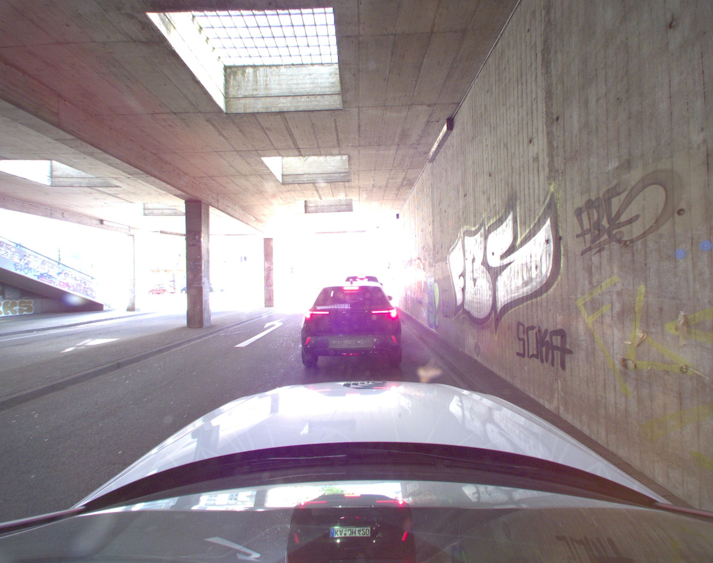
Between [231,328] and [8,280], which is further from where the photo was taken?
[8,280]

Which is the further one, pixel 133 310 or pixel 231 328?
pixel 133 310

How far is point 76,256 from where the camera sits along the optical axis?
52.3 ft

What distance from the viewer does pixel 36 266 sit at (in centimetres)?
1233

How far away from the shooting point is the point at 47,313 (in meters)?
14.0

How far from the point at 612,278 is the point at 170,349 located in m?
7.68

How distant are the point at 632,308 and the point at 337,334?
3.48 metres

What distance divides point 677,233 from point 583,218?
0.74m

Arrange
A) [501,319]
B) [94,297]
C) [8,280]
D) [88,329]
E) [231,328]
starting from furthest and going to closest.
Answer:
[94,297]
[8,280]
[88,329]
[231,328]
[501,319]

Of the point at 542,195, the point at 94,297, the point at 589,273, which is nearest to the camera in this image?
the point at 589,273

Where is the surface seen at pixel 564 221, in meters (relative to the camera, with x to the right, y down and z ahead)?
(2.02, -0.57, 2.66)

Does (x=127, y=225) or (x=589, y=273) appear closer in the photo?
(x=589, y=273)

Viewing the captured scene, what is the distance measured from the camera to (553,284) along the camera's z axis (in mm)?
2835

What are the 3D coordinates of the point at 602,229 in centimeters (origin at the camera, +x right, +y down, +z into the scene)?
(204, -42, 226)

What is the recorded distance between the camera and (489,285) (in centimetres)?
424

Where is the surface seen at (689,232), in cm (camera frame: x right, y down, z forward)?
(206, -30, 167)

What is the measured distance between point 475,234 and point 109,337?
1035 cm

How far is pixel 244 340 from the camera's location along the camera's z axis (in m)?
7.09

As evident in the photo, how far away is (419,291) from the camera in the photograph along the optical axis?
9251mm

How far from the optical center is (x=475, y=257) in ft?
15.4

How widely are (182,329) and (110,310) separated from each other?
12.1m

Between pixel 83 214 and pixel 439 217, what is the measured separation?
1608 centimetres

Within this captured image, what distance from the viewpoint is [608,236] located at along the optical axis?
2.20m
